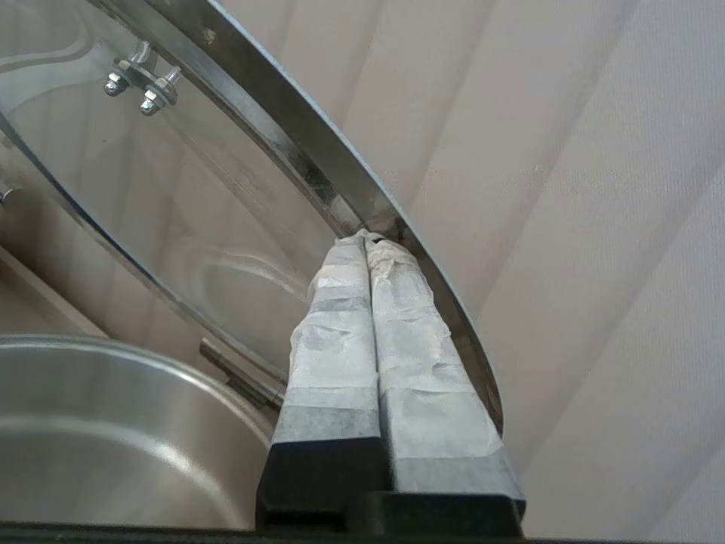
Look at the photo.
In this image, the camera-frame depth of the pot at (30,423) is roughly 35.0 centimetres.
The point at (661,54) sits 26.1 centimetres from the camera.
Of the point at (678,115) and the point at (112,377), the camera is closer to the point at (678,115).
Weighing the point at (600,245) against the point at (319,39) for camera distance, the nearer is the point at (600,245).
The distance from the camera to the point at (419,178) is 33.5 centimetres.
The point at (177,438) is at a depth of 37.9 centimetres.
